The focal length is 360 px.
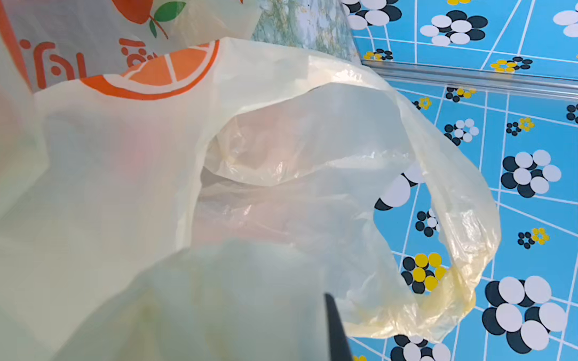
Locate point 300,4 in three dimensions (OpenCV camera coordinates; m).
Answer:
(0.019, -0.259, 0.525)

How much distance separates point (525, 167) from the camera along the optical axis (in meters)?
0.776

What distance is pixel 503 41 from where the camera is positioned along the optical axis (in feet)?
2.275

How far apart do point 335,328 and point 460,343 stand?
831mm

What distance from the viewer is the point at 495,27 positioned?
0.658 metres

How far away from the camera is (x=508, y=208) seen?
2.548 feet

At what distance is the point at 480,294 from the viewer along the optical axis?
775 mm

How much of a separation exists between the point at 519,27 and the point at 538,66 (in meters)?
0.145

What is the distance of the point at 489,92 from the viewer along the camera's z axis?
829 millimetres

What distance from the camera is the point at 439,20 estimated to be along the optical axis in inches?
27.04

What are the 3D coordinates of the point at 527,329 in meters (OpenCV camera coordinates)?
(0.467, 0.266, 0.737)

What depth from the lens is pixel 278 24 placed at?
0.479 m

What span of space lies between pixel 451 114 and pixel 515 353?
47.6 centimetres

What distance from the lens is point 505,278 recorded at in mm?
763

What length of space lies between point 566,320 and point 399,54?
0.616 m

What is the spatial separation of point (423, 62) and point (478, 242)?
0.747 m

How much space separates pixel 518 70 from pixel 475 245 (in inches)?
29.15

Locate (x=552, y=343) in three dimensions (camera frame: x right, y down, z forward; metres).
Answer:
(0.503, 0.283, 0.718)
